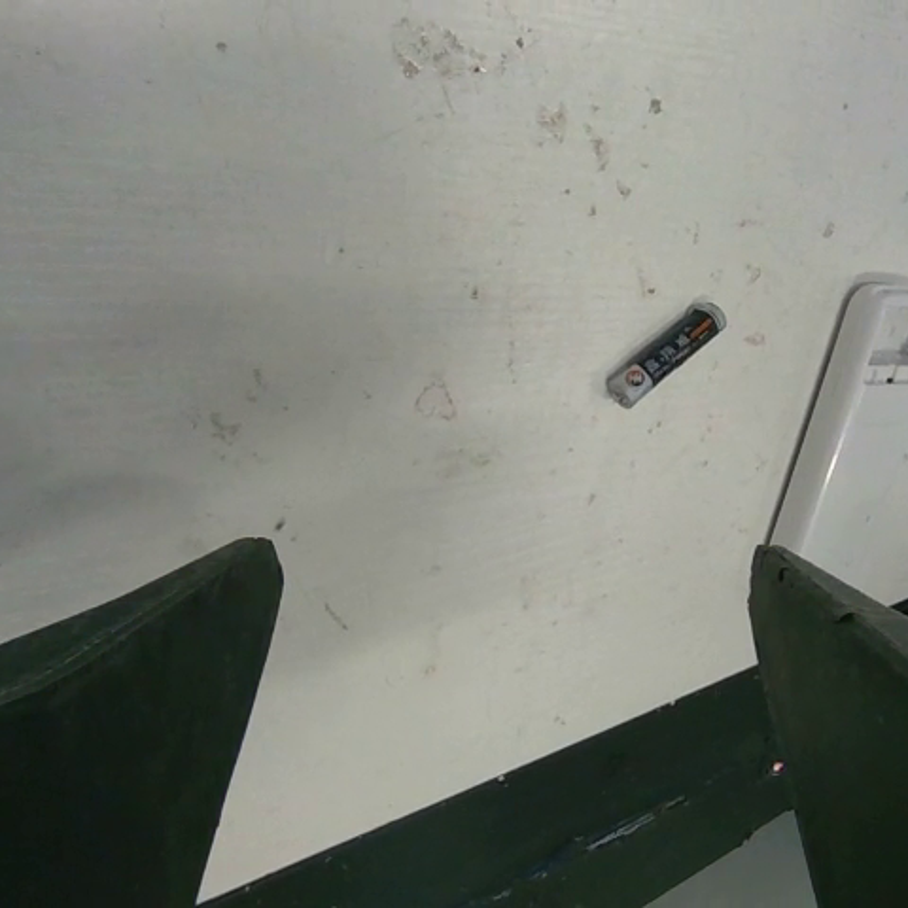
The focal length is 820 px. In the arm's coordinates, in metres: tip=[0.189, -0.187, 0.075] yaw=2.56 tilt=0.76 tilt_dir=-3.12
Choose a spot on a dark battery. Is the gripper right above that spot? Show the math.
Dark battery: pixel (676, 345)
Spot straight below the gripper: (350, 430)
Offset right in the picture ≈ 0.100 m
Offset up in the picture ≈ 0.003 m
Picture right, in the arm's axes = (cos(yaw), sin(yaw)) = (cos(2.56), sin(2.56)) = (-0.836, 0.549)
Picture up, in the arm's axes = (-sin(yaw), cos(yaw)) = (-0.549, -0.836)
Move = offset right × picture right + offset up × picture up = 0.100 × (-0.836, 0.549) + 0.003 × (-0.549, -0.836) = (-0.085, 0.052) m
New position = tip + move = (0.189, -0.187) + (-0.085, 0.052) = (0.104, -0.135) m
Length of the move = √((-0.085)² + 0.052²) = 0.100 m
Lined up (within 0.02 m)? 0.100 ≥ 0.02, so no
